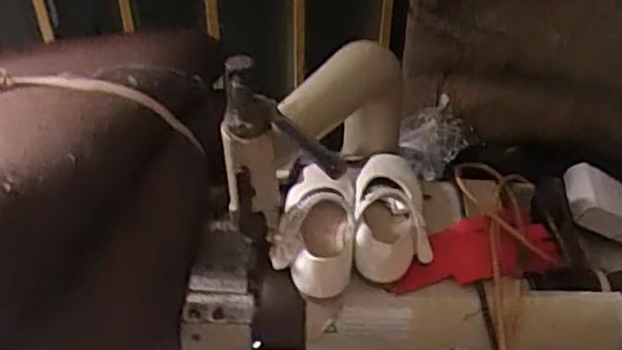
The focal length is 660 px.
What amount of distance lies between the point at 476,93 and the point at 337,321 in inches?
15.63

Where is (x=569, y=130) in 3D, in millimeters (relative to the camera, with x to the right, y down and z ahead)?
(361, -63, 887)

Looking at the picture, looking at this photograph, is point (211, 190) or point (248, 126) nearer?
point (248, 126)

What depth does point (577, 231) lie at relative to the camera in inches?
34.09

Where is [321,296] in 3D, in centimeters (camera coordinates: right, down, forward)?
(1.0, 12.1, 64.7)

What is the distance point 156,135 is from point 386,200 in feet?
0.82

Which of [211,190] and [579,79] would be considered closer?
[211,190]

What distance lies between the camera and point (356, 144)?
777 mm

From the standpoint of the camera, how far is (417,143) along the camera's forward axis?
0.85 m

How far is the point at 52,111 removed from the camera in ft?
2.20

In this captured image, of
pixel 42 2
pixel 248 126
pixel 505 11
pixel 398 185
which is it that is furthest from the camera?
pixel 42 2

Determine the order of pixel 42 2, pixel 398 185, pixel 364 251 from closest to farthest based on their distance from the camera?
pixel 364 251, pixel 398 185, pixel 42 2

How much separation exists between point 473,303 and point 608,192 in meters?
0.32

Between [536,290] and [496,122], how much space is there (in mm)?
334

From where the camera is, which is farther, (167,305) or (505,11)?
(505,11)

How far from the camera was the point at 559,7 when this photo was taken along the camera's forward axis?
82.3cm

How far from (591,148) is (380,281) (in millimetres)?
415

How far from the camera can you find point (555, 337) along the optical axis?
2.139ft

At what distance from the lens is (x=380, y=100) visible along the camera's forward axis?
0.72 m

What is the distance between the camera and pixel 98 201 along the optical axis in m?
0.62

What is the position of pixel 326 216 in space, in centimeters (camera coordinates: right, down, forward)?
(1.7, 4.5, 70.3)

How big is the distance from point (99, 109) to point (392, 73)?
30.3 centimetres

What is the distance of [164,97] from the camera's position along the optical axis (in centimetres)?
73.9
